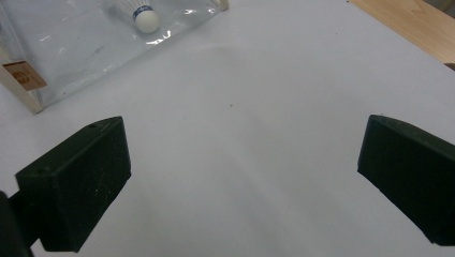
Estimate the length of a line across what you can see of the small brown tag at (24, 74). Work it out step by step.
Actual size ≈ 1.9 cm
Endpoints: (18, 81), (32, 67)
Apparent size = √((32 − 18)² + (81 − 67)²) = 20 px
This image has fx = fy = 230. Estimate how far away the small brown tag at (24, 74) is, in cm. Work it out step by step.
Distance from the camera = focal length × actual size / apparent size = 230 × 1.9 / 20 = 21.9 cm
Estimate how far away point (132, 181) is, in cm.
21.0
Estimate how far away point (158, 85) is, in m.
0.250
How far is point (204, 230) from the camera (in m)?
0.193
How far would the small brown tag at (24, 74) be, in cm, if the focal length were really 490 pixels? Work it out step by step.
Distance from the camera = focal length × actual size / apparent size = 490 × 1.9 / 20 = 46.5 cm
